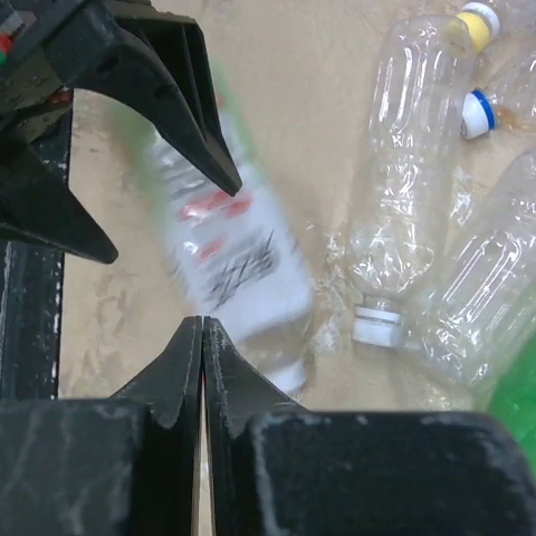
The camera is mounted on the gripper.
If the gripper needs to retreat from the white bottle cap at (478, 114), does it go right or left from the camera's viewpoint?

left

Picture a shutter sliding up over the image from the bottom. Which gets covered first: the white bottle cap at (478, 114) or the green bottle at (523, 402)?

the green bottle

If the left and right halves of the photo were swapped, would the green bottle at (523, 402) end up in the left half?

yes

